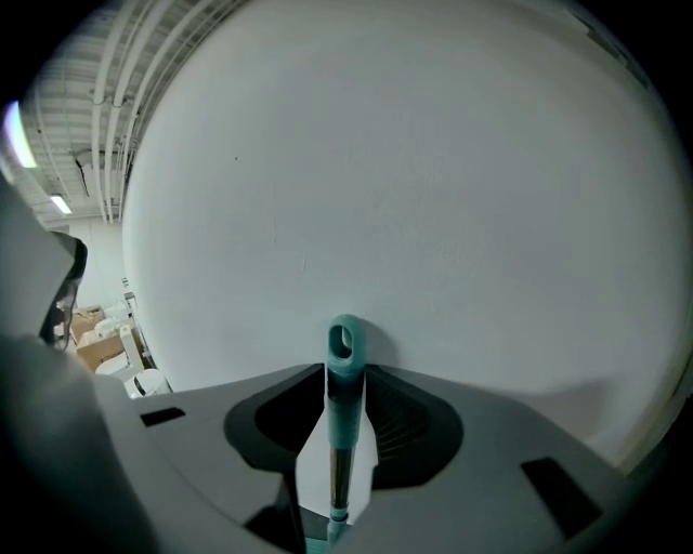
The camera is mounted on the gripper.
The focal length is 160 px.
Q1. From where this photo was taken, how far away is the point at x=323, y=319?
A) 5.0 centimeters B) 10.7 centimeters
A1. B)

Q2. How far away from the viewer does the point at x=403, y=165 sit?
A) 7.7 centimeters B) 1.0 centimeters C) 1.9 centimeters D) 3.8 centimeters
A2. A)

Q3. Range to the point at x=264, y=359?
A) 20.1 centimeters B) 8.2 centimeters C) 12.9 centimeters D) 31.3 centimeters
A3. C)

